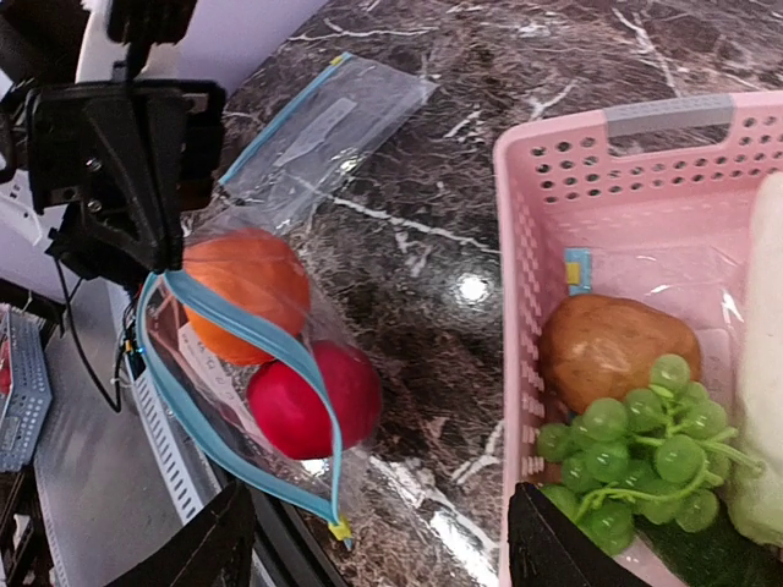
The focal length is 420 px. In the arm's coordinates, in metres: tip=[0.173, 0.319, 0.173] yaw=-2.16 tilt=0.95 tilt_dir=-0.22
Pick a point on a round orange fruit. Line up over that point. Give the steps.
Round orange fruit: at (248, 265)
Going straight down, the gripper lands at: (504, 478)
Offset right in the image ≈ -0.089 m
Offset up in the image ≈ 0.103 m
Image right, in the arm's axes = (cos(yaw), sin(yaw)) = (cos(-2.16), sin(-2.16)) = (-0.556, -0.831)
Image up, in the arm's axes = (-sin(yaw), cos(yaw)) = (0.831, -0.556)
Move = offset right × image right + offset up × image up = -0.089 × (-0.556, -0.831) + 0.103 × (0.831, -0.556) = (0.135, 0.017) m
Target = tip + move = (0.173, 0.319) + (0.135, 0.017) = (0.308, 0.336) m
Distance to move = √(0.135² + 0.017²) = 0.136 m
Lined up before moving (within 0.02 m)? 0.136 ≥ 0.02, so no
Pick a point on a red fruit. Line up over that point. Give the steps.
Red fruit: at (289, 412)
Going straight down, the gripper lands at: (504, 478)
Offset right in the image ≈ -0.089 m
Offset up in the image ≈ 0.038 m
Image right, in the arm's axes = (cos(yaw), sin(yaw)) = (cos(-2.16), sin(-2.16)) = (-0.556, -0.831)
Image up, in the arm's axes = (-sin(yaw), cos(yaw)) = (0.831, -0.556)
Move = offset right × image right + offset up × image up = -0.089 × (-0.556, -0.831) + 0.038 × (0.831, -0.556) = (0.081, 0.053) m
Target = tip + move = (0.173, 0.319) + (0.081, 0.053) = (0.254, 0.372) m
Distance to move = √(0.081² + 0.053²) = 0.097 m
Lined up before moving (within 0.02 m)? 0.097 ≥ 0.02, so no
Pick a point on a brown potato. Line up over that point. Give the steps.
Brown potato: at (602, 343)
Going straight down, the gripper lands at: (504, 478)
Offset right in the image ≈ 0.064 m
Offset up in the image ≈ 0.061 m
Image right, in the arm's axes = (cos(yaw), sin(yaw)) = (cos(-2.16), sin(-2.16)) = (-0.556, -0.831)
Image up, in the arm's axes = (-sin(yaw), cos(yaw)) = (0.831, -0.556)
Move = offset right × image right + offset up × image up = 0.064 × (-0.556, -0.831) + 0.061 × (0.831, -0.556) = (0.015, -0.087) m
Target = tip + move = (0.173, 0.319) + (0.015, -0.087) = (0.188, 0.232) m
Distance to move = √(0.015² + (-0.087)²) = 0.088 m
Lined up before moving (within 0.02 m)? 0.088 ≥ 0.02, so no
